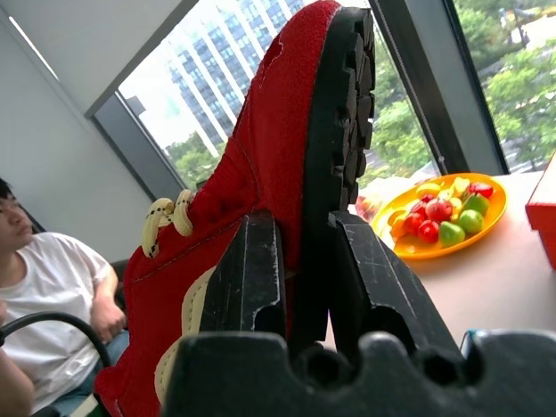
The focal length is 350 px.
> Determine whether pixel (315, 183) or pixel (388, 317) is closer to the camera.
pixel (388, 317)
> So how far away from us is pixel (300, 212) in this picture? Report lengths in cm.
8.7
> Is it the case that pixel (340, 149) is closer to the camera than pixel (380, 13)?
yes
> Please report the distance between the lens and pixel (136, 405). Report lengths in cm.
14.6
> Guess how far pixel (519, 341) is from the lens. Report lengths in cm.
5.6
